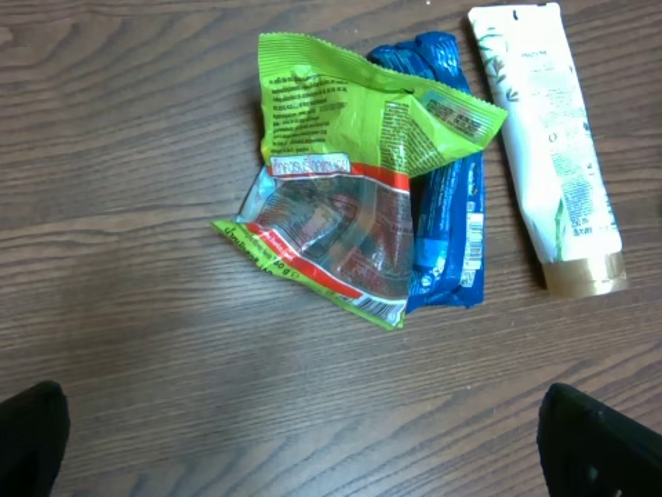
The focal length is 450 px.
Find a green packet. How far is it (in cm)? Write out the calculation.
Position in the image: (370, 124)
Edges: (288, 276), (386, 69)
Size in pixels = √((386 - 288)² + (276 - 69)²) = 229 px
Real size ≈ 12.7 cm
Distance from the camera = focal length · real size / size in pixels = 450 · 12.7 / 229 = 25.0 cm
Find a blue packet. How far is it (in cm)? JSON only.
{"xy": [450, 229], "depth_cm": 28.0}
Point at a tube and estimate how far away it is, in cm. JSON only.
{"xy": [566, 209], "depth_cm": 29.6}
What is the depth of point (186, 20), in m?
0.291
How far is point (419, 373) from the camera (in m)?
0.311
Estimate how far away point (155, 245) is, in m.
0.283
